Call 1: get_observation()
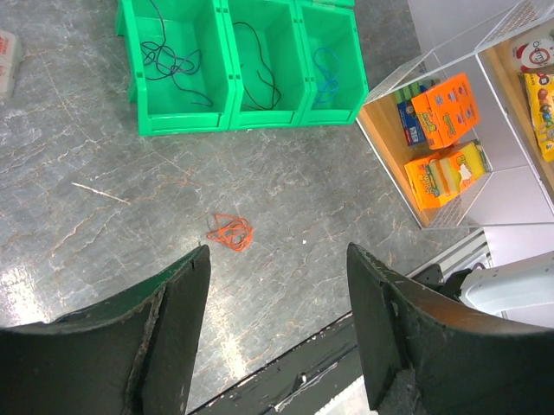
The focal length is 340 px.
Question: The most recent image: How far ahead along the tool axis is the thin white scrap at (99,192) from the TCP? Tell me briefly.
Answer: 20.6 centimeters in the pointing direction.

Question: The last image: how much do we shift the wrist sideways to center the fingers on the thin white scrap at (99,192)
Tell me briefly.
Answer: It's 22.4 centimeters to the left.

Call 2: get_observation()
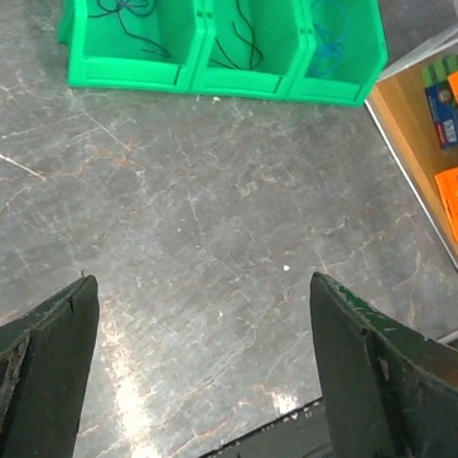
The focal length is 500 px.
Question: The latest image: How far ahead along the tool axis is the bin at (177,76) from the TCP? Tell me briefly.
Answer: Approx. 33.8 centimeters.

